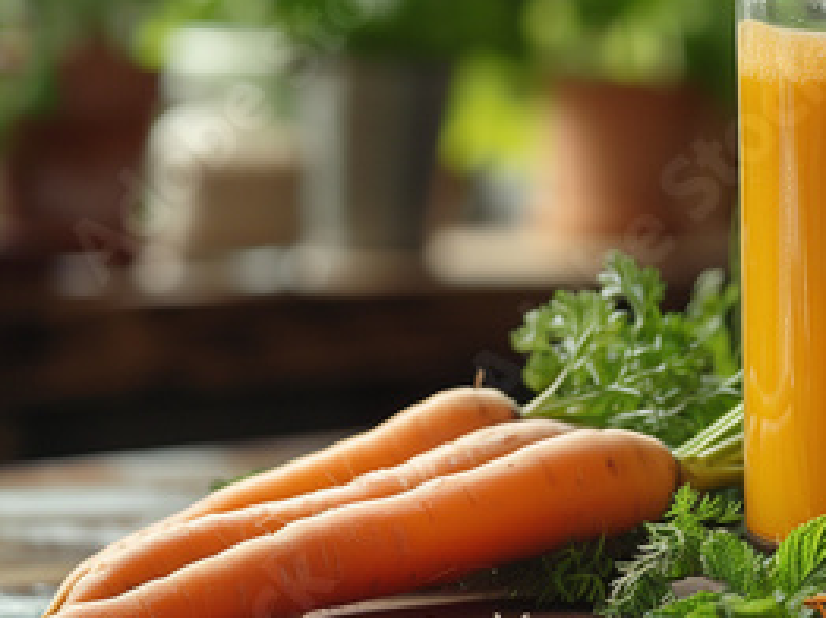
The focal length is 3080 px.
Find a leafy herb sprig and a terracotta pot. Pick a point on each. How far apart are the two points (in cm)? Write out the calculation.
Leafy herb sprig: pixel (736, 606), depth ~ 62.0 cm
Terracotta pot: pixel (74, 165), depth ~ 134.2 cm
Offset in the image plane ~ 30.0 cm
Depth offset = 134.2 - 62.0 = 72.2 cm
Total distance = sqrt(offset in the image plane**2 + depth offset**2) = sqrt(30.0**2 + 72.2**2) = 78.2 cm
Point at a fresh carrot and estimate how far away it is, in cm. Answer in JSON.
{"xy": [360, 556], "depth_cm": 67.9}
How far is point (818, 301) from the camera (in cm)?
66.7
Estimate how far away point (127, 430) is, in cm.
134.2
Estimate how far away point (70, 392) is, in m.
1.29
